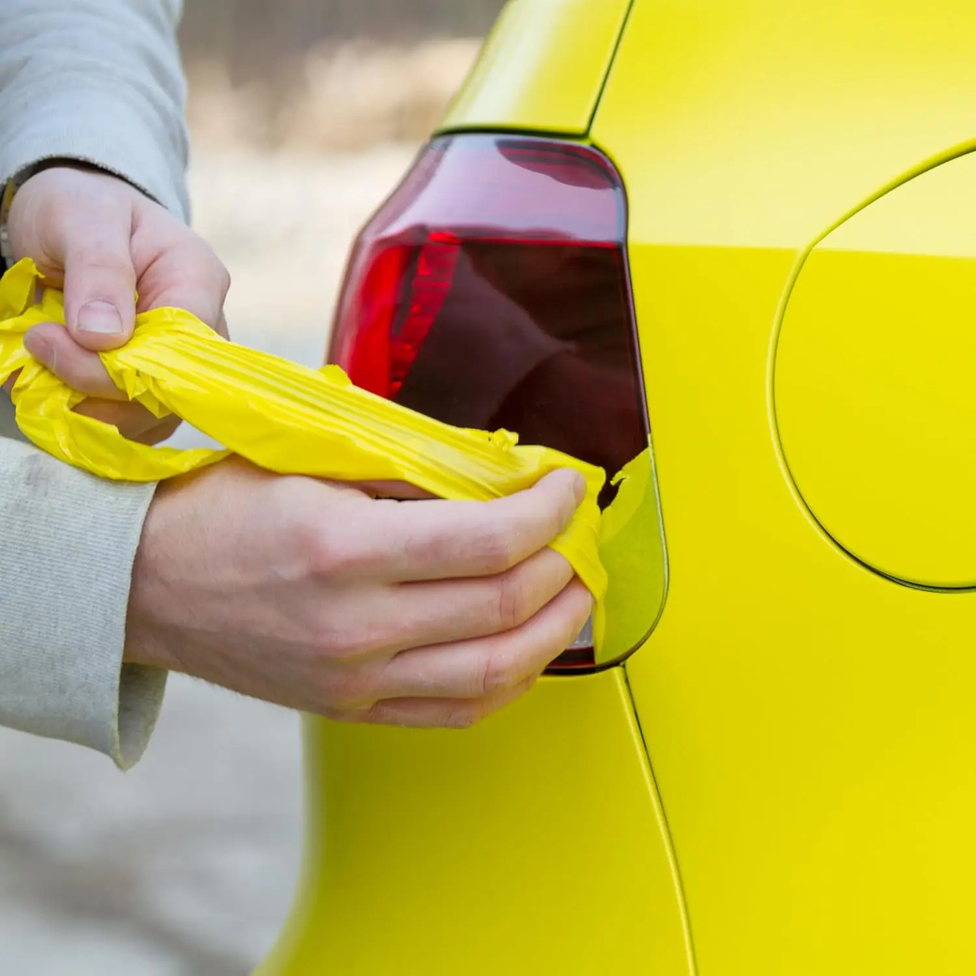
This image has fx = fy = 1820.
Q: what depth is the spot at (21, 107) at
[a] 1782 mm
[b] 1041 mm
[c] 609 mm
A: b
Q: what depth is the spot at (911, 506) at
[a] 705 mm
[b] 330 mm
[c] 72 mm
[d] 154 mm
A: a
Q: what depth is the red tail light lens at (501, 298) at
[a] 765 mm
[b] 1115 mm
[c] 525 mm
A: a
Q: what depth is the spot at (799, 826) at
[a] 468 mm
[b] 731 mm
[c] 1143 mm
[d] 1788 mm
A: b
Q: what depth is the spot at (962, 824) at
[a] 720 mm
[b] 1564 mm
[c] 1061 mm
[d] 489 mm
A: a
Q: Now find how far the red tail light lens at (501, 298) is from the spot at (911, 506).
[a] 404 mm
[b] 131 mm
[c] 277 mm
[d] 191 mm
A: d
